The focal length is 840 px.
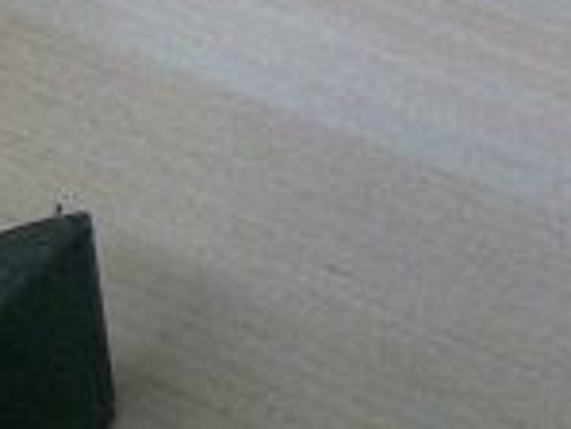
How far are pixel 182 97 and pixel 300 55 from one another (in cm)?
1.8

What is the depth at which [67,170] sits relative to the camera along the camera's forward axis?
120 millimetres

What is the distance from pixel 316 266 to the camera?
0.11 metres

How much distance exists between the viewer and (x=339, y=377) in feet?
0.33

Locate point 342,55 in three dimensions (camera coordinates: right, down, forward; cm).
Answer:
(0.9, -2.3, 12.0)

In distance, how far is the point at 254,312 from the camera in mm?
106

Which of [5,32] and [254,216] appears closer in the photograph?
[254,216]

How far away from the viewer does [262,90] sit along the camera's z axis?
0.394ft

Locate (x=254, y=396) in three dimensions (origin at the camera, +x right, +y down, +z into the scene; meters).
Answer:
(-0.003, 0.021, 0.102)

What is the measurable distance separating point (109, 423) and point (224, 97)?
0.05 metres

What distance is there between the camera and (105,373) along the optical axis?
0.301ft

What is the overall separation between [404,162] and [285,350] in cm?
2.9

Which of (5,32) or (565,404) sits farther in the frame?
(5,32)

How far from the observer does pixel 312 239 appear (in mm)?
109

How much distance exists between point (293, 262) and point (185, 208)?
17mm

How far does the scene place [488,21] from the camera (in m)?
0.12

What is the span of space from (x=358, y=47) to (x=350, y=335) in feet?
0.14

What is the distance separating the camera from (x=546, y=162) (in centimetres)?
10.8

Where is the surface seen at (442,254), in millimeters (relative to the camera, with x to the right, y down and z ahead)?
(20, 5, 105)
